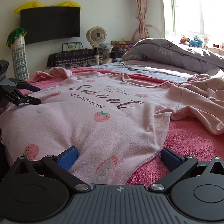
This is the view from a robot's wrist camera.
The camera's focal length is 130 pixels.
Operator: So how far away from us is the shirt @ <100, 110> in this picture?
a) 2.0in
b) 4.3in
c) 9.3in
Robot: c
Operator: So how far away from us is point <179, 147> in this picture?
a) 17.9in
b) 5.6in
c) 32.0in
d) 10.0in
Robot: b
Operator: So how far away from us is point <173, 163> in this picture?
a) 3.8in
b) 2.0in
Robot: a
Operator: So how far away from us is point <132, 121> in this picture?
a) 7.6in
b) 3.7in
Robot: a
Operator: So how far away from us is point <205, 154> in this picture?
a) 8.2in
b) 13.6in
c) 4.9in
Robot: c
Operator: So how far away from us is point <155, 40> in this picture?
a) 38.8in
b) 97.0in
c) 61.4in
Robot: a
